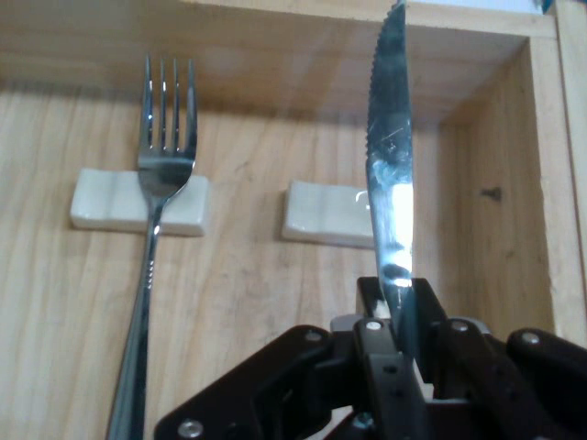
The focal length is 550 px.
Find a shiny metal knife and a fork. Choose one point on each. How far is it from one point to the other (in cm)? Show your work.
Shiny metal knife: pixel (390, 182), depth ≈ 17.6 cm
Fork: pixel (166, 165), depth ≈ 31.9 cm
Difference in the image plane ≈ 10.6 cm
Depth difference = 31.9 − 17.6 = 14.3 cm
Straight-line distance = √(difference in the image plane² + depth difference²) = √(10.6² + 14.3²) = 17.8 cm
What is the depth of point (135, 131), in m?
0.352
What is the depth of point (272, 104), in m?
0.359
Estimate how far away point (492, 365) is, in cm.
11.5
